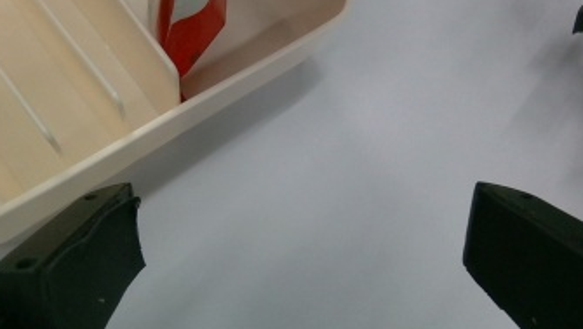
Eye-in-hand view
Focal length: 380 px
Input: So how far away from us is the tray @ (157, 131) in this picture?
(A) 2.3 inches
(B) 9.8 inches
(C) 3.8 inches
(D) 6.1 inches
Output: D
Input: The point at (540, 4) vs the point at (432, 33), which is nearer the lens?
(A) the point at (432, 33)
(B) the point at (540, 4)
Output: A
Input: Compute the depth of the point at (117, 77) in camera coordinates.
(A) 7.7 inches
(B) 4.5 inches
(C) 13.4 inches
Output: A
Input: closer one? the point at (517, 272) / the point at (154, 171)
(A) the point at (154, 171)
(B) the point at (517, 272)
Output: B
